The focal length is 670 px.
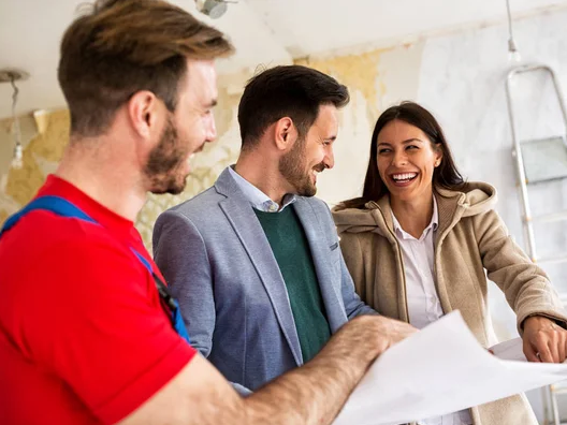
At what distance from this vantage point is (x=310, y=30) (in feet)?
14.3

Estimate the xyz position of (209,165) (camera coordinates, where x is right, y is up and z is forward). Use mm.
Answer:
(-548, 348, 4968)

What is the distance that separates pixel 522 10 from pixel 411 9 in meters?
0.79

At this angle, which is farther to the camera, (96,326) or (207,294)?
(207,294)

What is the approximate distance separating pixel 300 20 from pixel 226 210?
2922 mm

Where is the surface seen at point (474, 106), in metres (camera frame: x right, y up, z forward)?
(1.27, 0.71, 4.43)

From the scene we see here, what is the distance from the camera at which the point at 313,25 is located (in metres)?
4.24

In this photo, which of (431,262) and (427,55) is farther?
(427,55)

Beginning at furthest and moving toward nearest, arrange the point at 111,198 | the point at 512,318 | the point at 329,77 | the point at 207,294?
1. the point at 512,318
2. the point at 329,77
3. the point at 207,294
4. the point at 111,198

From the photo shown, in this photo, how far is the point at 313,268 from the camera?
1.62 meters

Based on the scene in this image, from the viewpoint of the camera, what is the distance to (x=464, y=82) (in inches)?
175

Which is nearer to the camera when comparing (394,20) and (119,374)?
(119,374)

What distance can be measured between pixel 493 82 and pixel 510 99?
206 mm

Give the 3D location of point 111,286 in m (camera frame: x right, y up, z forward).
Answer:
(-0.19, -0.08, 0.75)

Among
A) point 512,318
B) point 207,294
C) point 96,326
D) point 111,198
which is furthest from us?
point 512,318

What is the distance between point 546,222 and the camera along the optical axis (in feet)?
13.7

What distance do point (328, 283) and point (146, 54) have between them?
85cm

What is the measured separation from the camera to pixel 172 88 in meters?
0.92

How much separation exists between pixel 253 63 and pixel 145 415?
437cm

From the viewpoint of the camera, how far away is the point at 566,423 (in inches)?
157

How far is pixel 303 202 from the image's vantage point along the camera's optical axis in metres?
1.71

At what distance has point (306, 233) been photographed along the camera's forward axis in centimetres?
164

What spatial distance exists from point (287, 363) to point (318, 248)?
0.32 metres
